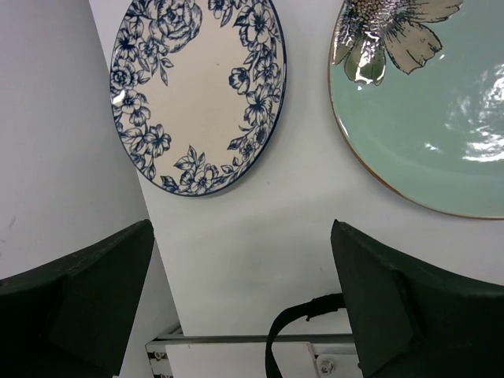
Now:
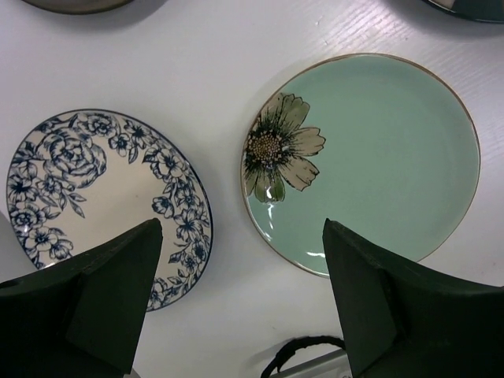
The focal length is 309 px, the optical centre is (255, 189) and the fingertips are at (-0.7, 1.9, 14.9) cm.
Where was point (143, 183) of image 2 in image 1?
[228, 50]
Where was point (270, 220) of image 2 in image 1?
[354, 108]
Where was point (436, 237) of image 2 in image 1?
out of view
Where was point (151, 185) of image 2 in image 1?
[235, 53]
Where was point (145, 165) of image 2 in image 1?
[235, 30]
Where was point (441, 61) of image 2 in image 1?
out of view
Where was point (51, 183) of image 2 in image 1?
[150, 46]
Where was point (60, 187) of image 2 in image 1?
[156, 51]
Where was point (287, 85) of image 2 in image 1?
out of view
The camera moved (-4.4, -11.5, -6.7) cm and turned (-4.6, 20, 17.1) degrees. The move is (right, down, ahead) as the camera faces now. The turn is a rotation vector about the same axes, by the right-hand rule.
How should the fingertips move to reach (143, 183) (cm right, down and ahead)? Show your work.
In image 1: (228, 50)
Lens distortion: small
With the camera's turn undone = (228, 50) rotated by (4.6, -20, -17.1) degrees = (55, 33)
Parallax in y = 33 - 183 = -150 px
Pixels from centre = 33 - 189 = -156 px
Depth = (focal length × move down - pixels from centre × move ahead) / parallax = (309 × (-11.5) - (-156) × (-6.7)) / (-150) = (-3553.5 - 1045.2) / (-150) = -4598.7 / (-150) = 30.7 cm
Right of the camera = (x - centre x) × depth / focal length = (143 - 255) × 30.7 / 309 = -11.1 cm
Down from the camera = (y - centre y) × depth / focal length = (183 - 189) × 30.7 / 309 = -0.6 cm
Offset = (right, down, depth) - fingertips = (-11.1, -0.6, 30.7) - (-0.7, 1.9, 14.9) = (-10.4, -2.5, 15.8) cm
Between the fingers? no
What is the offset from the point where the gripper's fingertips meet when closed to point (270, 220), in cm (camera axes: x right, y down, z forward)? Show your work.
In image 1: (354, 108)
Lens distortion: small
With the camera's turn undone = (354, 108) rotated by (4.6, -20, -17.1) degrees = (214, 75)
Parallax in y = 75 - 220 = -145 px
Pixels from centre = 75 - 189 = -114 px
Depth = (focal length × move down - pixels from centre × move ahead) / parallax = (309 × (-11.5) - (-114) × (-6.7)) / (-145) = (-3553.5 - 763.8) / (-145) = -4317.3 / (-145) = 29.8 cm
Right of the camera = (x - centre x) × depth / focal length = (270 - 255) × 29.8 / 309 = 1.4 cm
Down from the camera = (y - centre y) × depth / focal length = (220 - 189) × 29.8 / 309 = 3.0 cm
Offset = (right, down, depth) - fingertips = (1.4, 3.0, 29.8) - (-0.7, 1.9, 14.9) = (2.1, 1.1, 14.9) cm
Between the fingers? no
